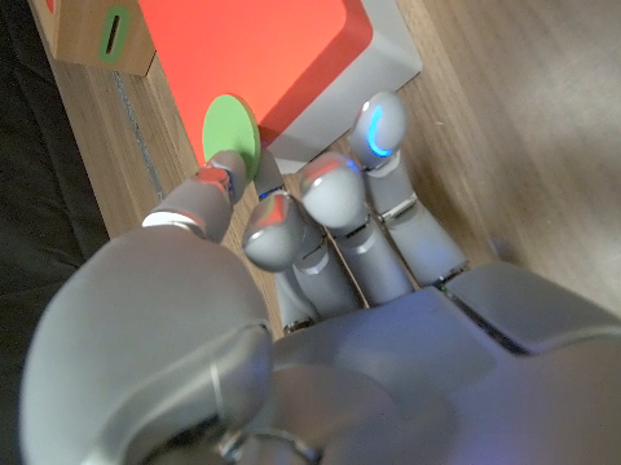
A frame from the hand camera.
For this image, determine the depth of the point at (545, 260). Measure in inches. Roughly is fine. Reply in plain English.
Seen from the camera, the point at (545, 260) lies at a depth of 6 inches.
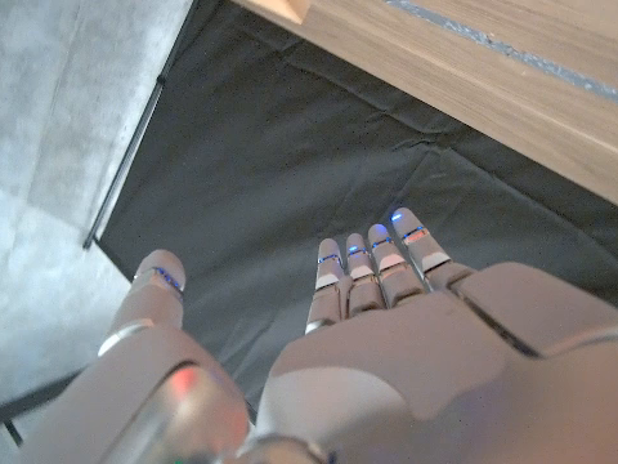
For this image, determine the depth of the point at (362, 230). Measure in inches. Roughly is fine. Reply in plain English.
Seen from the camera, the point at (362, 230) lies at a depth of 26 inches.
